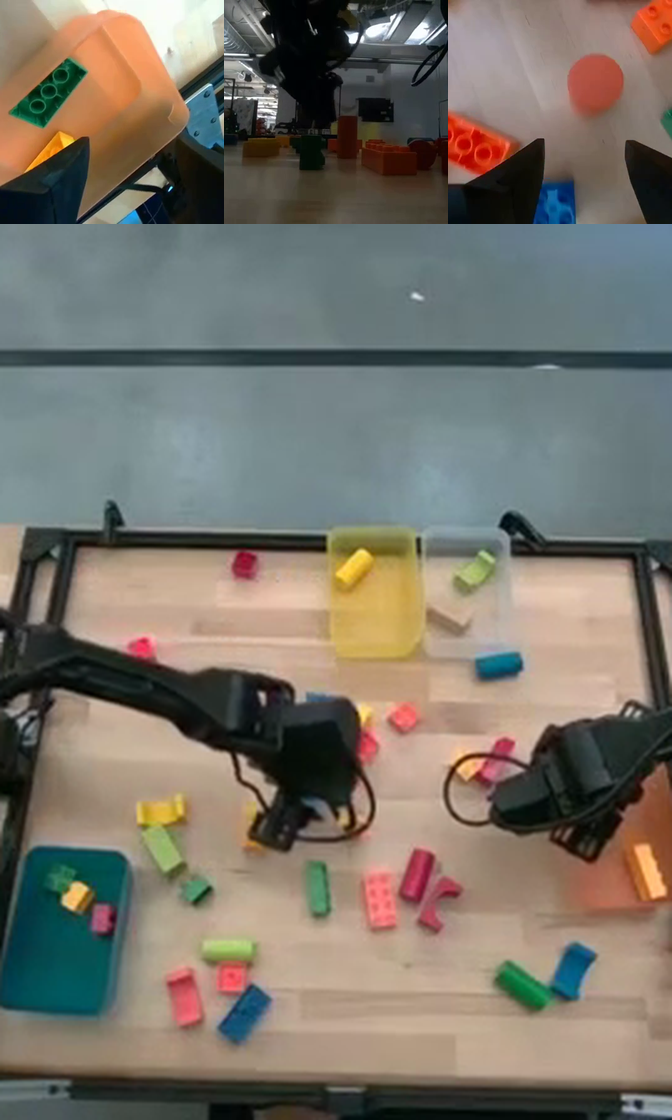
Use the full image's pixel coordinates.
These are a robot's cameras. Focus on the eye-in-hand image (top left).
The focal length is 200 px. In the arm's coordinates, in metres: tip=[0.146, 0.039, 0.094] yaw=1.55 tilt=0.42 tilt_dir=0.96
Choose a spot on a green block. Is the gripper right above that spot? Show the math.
Green block: at (48, 92)
Going straight down, the gripper lands at: (89, 73)
Gap right in the image ≈ -0.040 m
Gap up in the image ≈ -0.002 m
Image right, in the arm's axes = (cos(yaw), sin(yaw)) = (cos(1.55), sin(1.55)) = (0.021, 1.000)
Image up, in the arm's axes = (-sin(yaw), cos(yaw)) = (-1.000, 0.021)
Move = gap right * image right + gap up * image up = -0.040 * (0.021, 1.000) + (-0.002) * (-1.000, 0.021) = (0.001, -0.040) m
Goal = tip + move = (0.146, 0.039) + (0.001, -0.040) = (0.147, -0.001) m
Distance to move = sqrt(0.001^2 + (-0.040)^2) = 0.040 m
Lined up (within 0.02 m)? 0.040 >= 0.02, so no
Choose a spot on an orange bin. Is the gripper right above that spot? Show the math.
Orange bin: at (167, 118)
Going straight down, the gripper lands at: (89, 73)
Gap right in the image ≈ 0.079 m
Gap up in the image ≈ -0.056 m
Image right, in the arm's axes = (cos(yaw), sin(yaw)) = (cos(1.55), sin(1.55)) = (0.021, 1.000)
Image up, in the arm's axes = (-sin(yaw), cos(yaw)) = (-1.000, 0.021)
Move = gap right * image right + gap up * image up = 0.079 * (0.021, 1.000) + (-0.056) * (-1.000, 0.021) = (0.058, 0.078) m
Goal = tip + move = (0.146, 0.039) + (0.058, 0.078) = (0.204, 0.117) m
Distance to move = sqrt(0.058^2 + 0.078^2) = 0.097 m
Lined up (within 0.02 m)? 0.097 >= 0.02, so no
